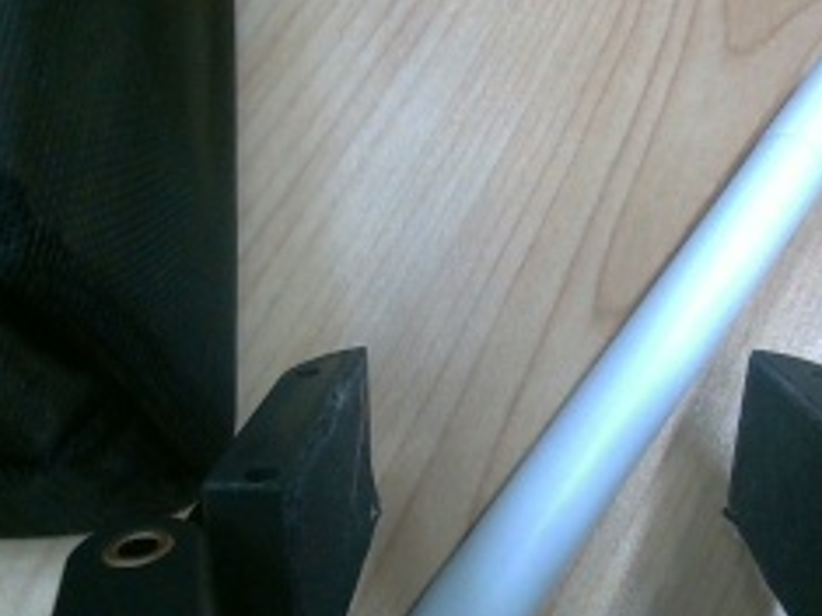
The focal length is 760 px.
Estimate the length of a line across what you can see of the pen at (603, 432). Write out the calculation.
True span ≈ 1.3 cm
Endpoints: (565, 404), (638, 457)
Span in pixels = √((638 − 565)² + (457 − 404)²) = 90 px
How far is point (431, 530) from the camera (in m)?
0.109
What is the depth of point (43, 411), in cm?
7.7
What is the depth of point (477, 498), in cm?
11.0
